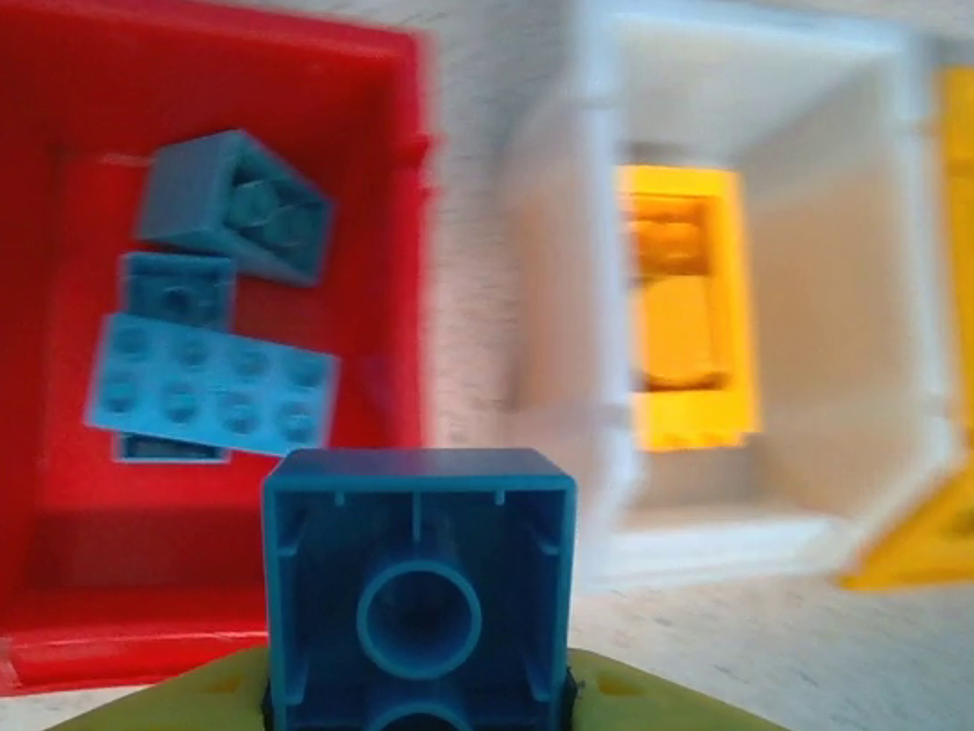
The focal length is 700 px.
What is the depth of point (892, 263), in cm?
22.4
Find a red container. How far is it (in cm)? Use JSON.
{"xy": [51, 566], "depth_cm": 22.1}
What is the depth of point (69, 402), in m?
0.23
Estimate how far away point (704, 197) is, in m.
0.25
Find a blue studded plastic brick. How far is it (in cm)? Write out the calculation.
Position in the image: (222, 197)
Endpoints: (150, 171), (328, 230)
Apparent size = sqrt((328 - 150)^2 + (230 - 171)^2) = 188 px
Actual size: about 5.9 cm
Depth = focal length * actual size / apparent size = 700 * 5.9 / 188 = 22.0 cm
